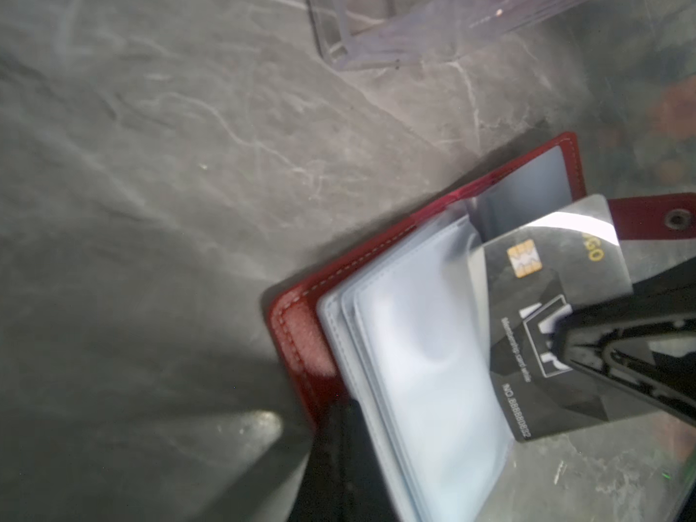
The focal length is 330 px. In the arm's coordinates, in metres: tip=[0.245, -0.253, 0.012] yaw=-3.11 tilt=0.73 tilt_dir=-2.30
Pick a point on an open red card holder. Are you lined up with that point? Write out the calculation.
Open red card holder: pixel (300, 337)
Spot straight below the gripper: (331, 410)
Gap right in the image ≈ -0.012 m
Gap up in the image ≈ 0.023 m
Image right, in the arm's axes = (cos(yaw), sin(yaw)) = (cos(-3.11), sin(-3.11)) = (-1.000, -0.032)
Image up, in the arm's axes = (-sin(yaw), cos(yaw)) = (0.032, -1.000)
Move = gap right × image right + gap up × image up = -0.012 × (-1.000, -0.032) + 0.023 × (0.032, -1.000) = (0.013, -0.023) m
Goal = tip + move = (0.245, -0.253) + (0.013, -0.023) = (0.258, -0.276) m
Distance to move = √(0.013² + (-0.023)²) = 0.026 m
Lined up (within 0.02 m)? 0.026 ≥ 0.02, so no
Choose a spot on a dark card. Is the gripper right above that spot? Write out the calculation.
Dark card: pixel (539, 291)
Spot straight below the gripper: (331, 410)
Gap right in the image ≈ 0.073 m
Gap up in the image ≈ 0.031 m
Image right, in the arm's axes = (cos(yaw), sin(yaw)) = (cos(-3.11), sin(-3.11)) = (-1.000, -0.032)
Image up, in the arm's axes = (-sin(yaw), cos(yaw)) = (0.032, -1.000)
Move = gap right × image right + gap up × image up = 0.073 × (-1.000, -0.032) + 0.031 × (0.032, -1.000) = (-0.072, -0.033) m
Goal = tip + move = (0.245, -0.253) + (-0.072, -0.033) = (0.173, -0.286) m
Distance to move = √((-0.072)² + (-0.033)²) = 0.079 m
Lined up (within 0.02 m)? 0.079 ≥ 0.02, so no
